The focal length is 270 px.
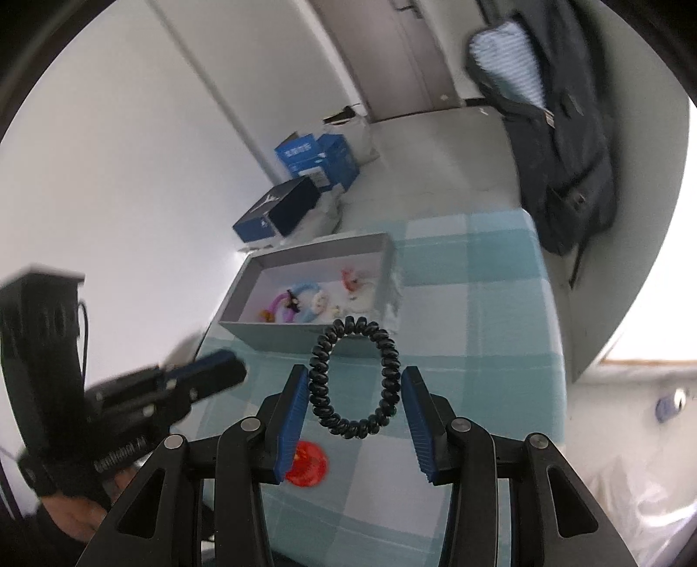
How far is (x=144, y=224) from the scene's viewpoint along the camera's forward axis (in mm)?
736

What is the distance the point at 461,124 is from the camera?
1441mm

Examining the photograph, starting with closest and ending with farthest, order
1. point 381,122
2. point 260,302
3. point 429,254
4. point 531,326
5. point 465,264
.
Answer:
point 531,326 → point 465,264 → point 429,254 → point 260,302 → point 381,122

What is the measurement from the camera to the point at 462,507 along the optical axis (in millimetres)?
44

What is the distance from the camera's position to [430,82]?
1.582 m

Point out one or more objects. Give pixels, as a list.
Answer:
- black coil hair tie (354, 377)

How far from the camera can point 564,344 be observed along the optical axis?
0.489m

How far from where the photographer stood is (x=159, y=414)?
0.307 ft

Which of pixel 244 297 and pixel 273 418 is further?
pixel 244 297

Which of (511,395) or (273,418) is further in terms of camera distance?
(511,395)

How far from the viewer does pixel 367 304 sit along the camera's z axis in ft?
0.899

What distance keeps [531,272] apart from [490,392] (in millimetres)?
121

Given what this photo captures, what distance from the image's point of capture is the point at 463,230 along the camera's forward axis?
0.280m

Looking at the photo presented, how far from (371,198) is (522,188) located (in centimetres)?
95.7

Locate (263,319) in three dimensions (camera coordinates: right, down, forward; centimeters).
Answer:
(-11.3, 2.0, 31.4)

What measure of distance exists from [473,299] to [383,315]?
8.8cm

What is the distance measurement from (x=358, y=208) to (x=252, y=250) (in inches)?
20.65

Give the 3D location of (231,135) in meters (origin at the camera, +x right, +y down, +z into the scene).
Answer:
(-0.591, -0.788, 0.993)
